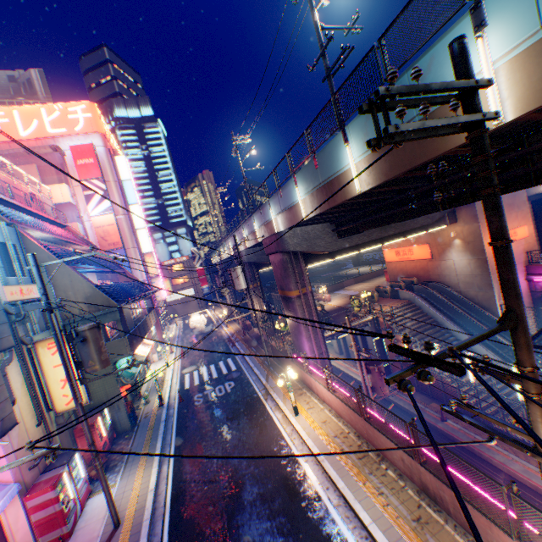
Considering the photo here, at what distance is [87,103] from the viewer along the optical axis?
114ft

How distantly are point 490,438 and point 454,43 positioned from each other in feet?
19.1

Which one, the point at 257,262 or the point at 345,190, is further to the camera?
the point at 257,262

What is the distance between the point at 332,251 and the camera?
67.6 ft

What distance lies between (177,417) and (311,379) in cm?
870

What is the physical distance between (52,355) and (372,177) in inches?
597

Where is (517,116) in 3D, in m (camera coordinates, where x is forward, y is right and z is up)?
(5.54, 5.03, 3.16)

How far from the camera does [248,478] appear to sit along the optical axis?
10500 mm

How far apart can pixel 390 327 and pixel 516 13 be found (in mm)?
21773

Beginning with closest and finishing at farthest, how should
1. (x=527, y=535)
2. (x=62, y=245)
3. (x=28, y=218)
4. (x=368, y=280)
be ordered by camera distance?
(x=527, y=535) < (x=28, y=218) < (x=62, y=245) < (x=368, y=280)

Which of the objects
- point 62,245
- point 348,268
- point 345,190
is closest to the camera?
point 345,190

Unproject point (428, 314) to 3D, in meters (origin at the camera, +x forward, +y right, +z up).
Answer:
(24.58, 14.25, -3.96)

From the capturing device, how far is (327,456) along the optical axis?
33.7ft

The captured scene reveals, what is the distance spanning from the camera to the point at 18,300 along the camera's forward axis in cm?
1152

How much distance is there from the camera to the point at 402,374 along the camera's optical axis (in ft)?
10.5

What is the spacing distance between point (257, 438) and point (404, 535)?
7.04 meters

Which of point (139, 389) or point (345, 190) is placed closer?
point (345, 190)

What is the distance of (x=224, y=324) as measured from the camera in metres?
38.5

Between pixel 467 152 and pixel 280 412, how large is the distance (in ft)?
44.6

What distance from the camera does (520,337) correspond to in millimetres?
3760

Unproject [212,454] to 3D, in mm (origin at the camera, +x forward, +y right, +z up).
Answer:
(12414, -2696, -8399)

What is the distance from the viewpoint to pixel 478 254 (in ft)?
76.7

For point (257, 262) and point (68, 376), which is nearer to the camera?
point (68, 376)
